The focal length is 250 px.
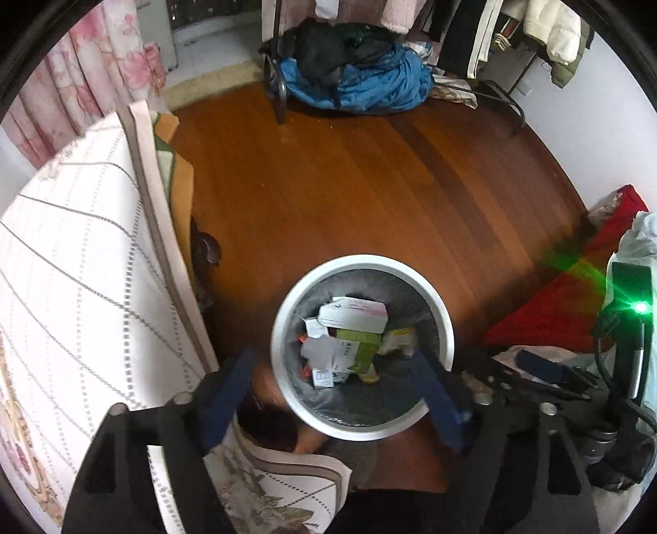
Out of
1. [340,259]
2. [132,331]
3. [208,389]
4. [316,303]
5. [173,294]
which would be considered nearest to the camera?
[208,389]

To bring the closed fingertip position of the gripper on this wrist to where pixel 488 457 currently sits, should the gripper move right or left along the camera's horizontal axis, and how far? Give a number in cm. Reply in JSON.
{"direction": "right", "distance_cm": 4.5}

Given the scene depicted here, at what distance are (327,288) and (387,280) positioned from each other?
92 millimetres

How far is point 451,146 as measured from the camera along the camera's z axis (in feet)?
2.744

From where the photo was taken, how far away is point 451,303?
638 millimetres

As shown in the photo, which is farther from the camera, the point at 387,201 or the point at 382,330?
the point at 387,201

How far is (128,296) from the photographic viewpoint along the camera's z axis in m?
0.136

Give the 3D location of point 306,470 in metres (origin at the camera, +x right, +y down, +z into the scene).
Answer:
(-0.029, 0.225, 0.233)

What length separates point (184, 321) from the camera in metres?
0.211

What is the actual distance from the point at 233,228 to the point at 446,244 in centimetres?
60.4

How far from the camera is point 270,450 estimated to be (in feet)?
0.830

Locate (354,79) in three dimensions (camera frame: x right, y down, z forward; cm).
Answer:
(7.6, -64.0, 62.1)

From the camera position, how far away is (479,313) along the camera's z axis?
0.642 metres

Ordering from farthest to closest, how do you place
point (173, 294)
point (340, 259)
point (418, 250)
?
point (418, 250) → point (340, 259) → point (173, 294)

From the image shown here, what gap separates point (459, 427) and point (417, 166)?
0.863m

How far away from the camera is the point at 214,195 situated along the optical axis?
0.643 meters

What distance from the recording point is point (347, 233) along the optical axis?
0.656m

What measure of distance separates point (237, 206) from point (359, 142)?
459 mm

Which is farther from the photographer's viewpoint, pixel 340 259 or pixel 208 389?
pixel 340 259

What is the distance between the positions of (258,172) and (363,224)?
344 mm

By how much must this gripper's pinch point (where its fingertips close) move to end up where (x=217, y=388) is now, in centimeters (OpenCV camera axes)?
(-4.1, 0.5, -5.2)

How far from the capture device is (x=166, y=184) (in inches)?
11.30

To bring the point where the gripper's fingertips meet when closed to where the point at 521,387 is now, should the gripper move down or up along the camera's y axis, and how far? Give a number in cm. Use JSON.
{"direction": "down", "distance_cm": 2.9}

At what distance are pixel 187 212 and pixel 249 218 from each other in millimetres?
303

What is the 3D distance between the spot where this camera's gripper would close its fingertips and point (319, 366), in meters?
0.313

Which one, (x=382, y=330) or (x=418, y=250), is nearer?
(x=382, y=330)

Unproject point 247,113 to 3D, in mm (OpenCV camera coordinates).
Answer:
(-310, -616, 756)
